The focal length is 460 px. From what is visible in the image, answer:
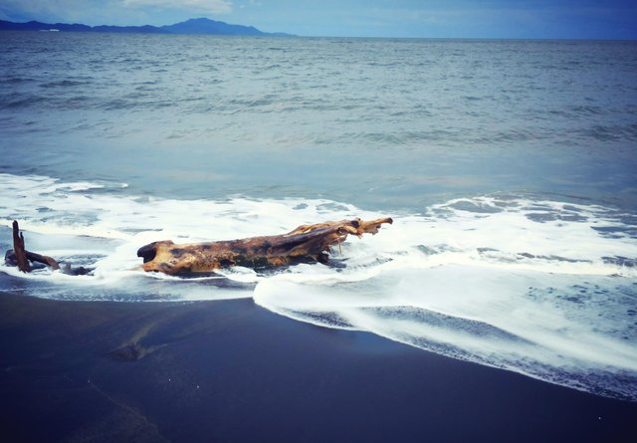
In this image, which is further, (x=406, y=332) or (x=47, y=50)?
(x=47, y=50)

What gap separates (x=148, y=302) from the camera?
3.69 meters

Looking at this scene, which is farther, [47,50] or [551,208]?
[47,50]

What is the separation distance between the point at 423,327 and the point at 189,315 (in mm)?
1767

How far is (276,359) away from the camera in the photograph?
2.94 metres

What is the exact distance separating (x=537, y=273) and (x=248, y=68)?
1343 inches

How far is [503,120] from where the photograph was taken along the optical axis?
16.0m

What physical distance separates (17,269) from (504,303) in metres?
4.40

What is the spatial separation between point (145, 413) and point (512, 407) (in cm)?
197

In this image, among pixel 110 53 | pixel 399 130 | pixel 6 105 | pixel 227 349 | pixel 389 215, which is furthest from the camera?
pixel 110 53

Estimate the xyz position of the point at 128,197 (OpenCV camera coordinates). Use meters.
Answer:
(-3.07, -0.39, 7.40)

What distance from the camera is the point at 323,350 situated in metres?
3.04

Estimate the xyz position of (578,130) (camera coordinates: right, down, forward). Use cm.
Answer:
(838, -292, 1475)

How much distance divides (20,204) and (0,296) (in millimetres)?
3759

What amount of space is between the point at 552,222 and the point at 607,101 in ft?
58.3

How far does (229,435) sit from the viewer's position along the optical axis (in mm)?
2266

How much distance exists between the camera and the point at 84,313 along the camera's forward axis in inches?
137

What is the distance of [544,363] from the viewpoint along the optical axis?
294 cm

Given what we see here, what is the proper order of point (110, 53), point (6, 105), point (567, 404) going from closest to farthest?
point (567, 404) → point (6, 105) → point (110, 53)

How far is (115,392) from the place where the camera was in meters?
2.54

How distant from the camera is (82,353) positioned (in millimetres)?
2920

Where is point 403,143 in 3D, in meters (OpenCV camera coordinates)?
(2.40, -2.19, 12.92)

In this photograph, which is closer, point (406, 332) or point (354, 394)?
point (354, 394)
